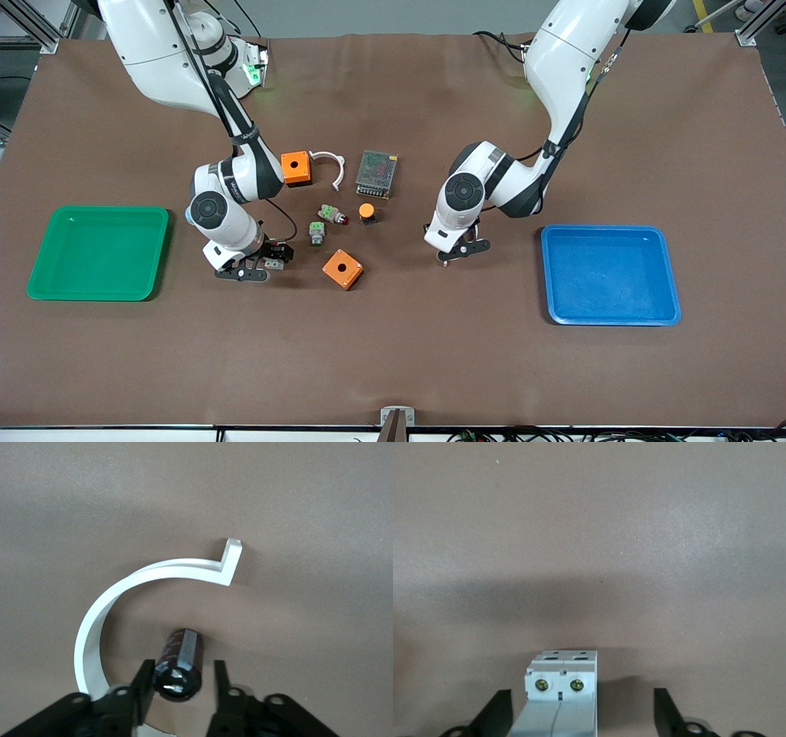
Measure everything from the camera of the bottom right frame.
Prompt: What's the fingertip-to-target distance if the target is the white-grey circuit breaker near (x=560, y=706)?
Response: about 4.0 cm

